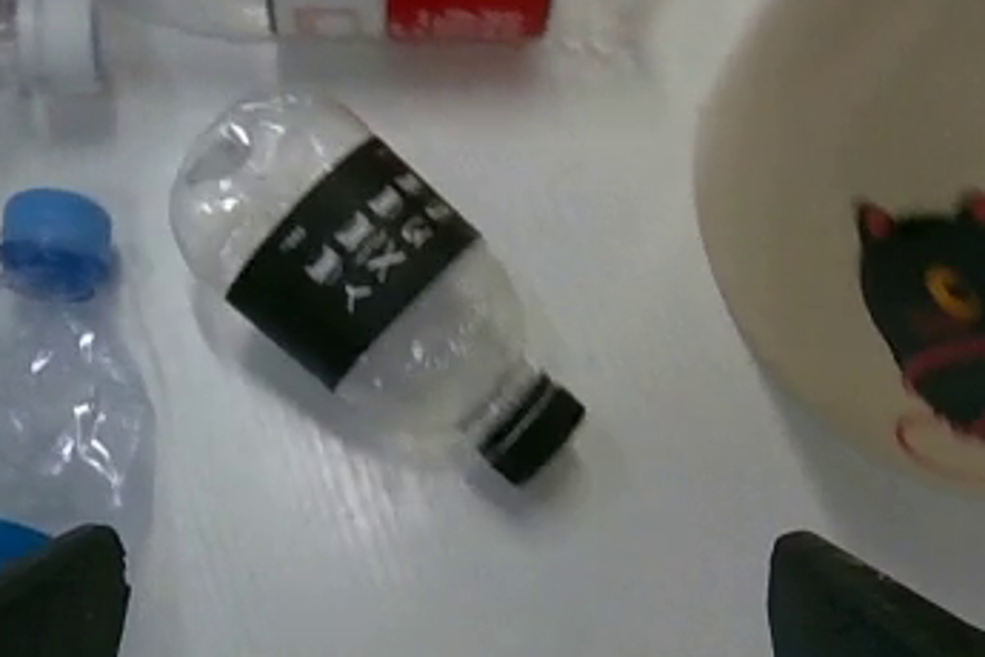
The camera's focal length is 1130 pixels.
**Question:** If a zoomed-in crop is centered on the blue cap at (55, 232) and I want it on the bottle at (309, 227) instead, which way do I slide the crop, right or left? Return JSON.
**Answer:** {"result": "right"}

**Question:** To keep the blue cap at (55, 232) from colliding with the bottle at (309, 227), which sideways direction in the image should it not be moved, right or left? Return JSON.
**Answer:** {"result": "right"}

